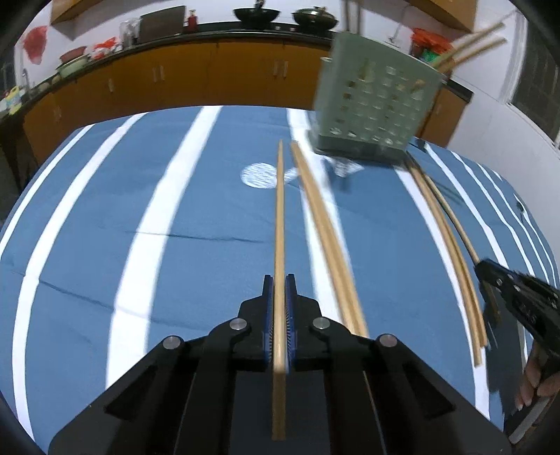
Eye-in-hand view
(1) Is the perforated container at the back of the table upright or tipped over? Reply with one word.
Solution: Upright
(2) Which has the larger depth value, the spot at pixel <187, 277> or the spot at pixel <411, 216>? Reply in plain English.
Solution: Looks like the spot at pixel <411, 216>.
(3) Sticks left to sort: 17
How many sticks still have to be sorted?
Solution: 17 sticks
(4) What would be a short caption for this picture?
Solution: Wooden sticks on a striped blue cloth
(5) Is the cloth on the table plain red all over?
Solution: No, it's blue with white stripes.
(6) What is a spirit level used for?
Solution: It is used to check whether a surface is level or plumb.
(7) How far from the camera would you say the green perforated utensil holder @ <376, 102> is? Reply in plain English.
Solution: Around 18.1 cm.
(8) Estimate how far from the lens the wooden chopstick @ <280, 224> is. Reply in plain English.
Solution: About 15.7 cm.
